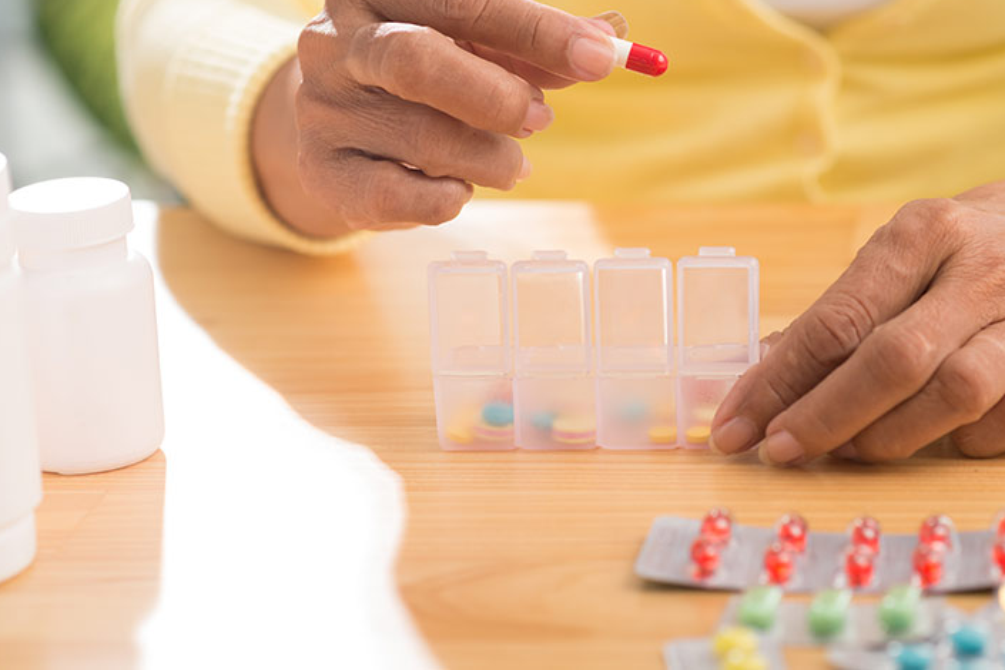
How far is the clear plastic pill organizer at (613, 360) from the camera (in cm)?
92.2
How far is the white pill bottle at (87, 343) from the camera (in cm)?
89.8
